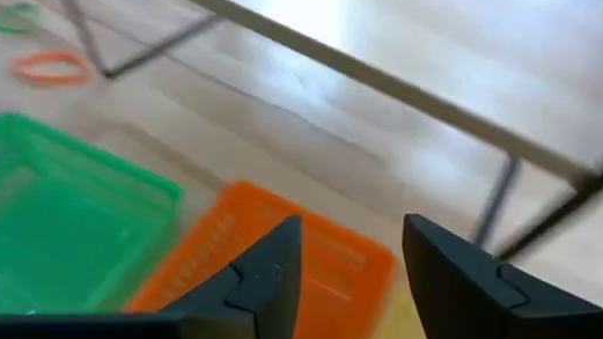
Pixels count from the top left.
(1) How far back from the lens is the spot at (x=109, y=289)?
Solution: 20.2 centimeters
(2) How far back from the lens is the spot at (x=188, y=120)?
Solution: 35.7 centimeters
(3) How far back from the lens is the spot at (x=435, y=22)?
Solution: 21.0 centimeters
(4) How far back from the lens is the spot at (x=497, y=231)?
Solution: 29.1 centimeters
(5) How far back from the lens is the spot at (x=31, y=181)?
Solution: 29.4 centimeters
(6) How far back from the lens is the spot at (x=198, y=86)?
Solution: 38.8 centimeters
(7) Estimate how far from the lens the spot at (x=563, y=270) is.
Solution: 27.1 centimeters
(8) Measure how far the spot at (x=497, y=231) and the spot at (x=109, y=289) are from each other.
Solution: 27.2 centimeters
